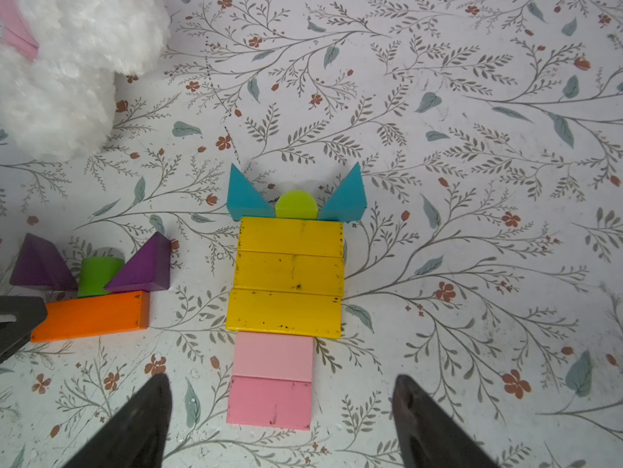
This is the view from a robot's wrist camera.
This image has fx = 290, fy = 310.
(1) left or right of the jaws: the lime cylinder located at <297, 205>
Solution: Right
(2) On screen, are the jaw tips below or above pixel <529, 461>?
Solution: Above
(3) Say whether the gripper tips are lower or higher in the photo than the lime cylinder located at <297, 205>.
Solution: Lower
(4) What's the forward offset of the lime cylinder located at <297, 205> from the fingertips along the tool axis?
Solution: 6.4 in
